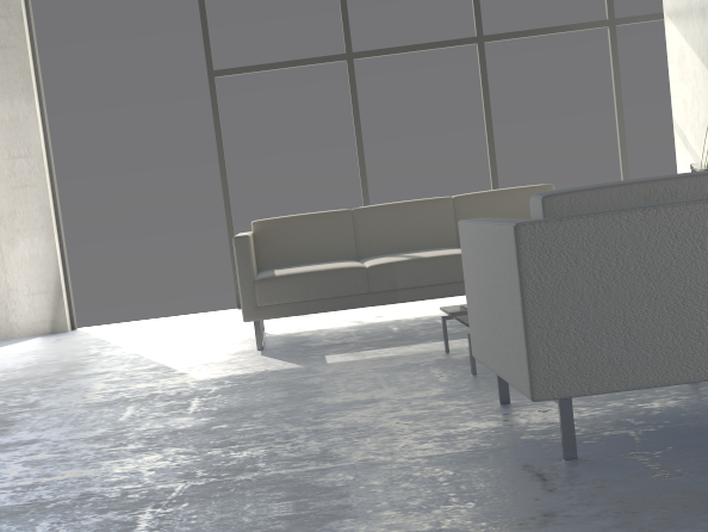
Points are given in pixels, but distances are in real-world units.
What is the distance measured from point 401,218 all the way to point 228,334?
1.24m

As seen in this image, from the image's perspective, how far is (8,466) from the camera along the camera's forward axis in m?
3.23

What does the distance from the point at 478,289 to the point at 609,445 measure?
632 mm

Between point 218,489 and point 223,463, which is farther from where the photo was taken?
point 223,463

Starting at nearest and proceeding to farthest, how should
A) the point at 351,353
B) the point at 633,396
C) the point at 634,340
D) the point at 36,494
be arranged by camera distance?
the point at 634,340 < the point at 36,494 < the point at 633,396 < the point at 351,353

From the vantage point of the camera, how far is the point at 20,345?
23.2 ft

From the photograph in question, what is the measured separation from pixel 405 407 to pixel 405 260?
1953 mm

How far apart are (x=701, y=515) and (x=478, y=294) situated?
1.16 meters

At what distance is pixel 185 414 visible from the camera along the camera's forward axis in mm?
3808

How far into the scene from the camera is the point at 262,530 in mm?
2310

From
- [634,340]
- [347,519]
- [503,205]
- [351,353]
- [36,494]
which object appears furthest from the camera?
[503,205]

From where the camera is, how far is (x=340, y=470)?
276 centimetres

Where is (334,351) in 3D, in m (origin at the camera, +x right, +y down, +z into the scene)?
(-0.09, 0.41, 5.03)

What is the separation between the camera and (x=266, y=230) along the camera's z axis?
592 cm

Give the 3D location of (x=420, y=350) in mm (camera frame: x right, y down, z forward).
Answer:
(293, 377, 4753)

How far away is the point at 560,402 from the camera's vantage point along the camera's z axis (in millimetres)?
2630

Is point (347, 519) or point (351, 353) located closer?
point (347, 519)

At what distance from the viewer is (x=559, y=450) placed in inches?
108

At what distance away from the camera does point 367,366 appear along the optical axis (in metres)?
4.44

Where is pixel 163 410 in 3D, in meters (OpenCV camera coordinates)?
(-0.72, 0.55, 3.93)

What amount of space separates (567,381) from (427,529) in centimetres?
61

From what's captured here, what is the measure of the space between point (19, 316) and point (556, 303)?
581cm

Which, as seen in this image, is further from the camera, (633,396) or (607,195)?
(633,396)
